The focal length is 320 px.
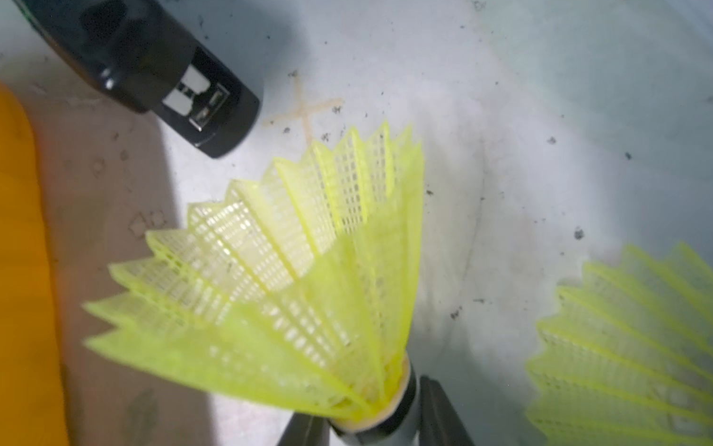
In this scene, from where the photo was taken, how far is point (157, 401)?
0.394 feet

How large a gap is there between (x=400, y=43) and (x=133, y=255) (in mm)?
128

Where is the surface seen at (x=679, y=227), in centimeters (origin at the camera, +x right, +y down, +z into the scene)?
(10.5, 0.1, 10.0)

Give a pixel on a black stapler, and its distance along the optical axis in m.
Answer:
(124, 35), 0.086 m

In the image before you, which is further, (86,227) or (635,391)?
(86,227)

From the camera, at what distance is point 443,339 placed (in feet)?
0.354

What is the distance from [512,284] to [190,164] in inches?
4.95

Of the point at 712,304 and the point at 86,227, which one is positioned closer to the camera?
the point at 712,304

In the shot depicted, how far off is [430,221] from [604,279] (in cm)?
5.8

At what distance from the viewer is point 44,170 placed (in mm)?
135

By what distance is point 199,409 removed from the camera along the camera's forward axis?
11.8cm

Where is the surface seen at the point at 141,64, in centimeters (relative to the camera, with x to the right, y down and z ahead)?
(-5.9, -4.1, 8.8)

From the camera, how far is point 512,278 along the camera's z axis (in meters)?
0.106

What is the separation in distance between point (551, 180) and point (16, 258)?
19.1 centimetres

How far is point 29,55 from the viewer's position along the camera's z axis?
5.60 inches

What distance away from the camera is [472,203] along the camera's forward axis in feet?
0.361

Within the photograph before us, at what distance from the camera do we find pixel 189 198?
0.125m
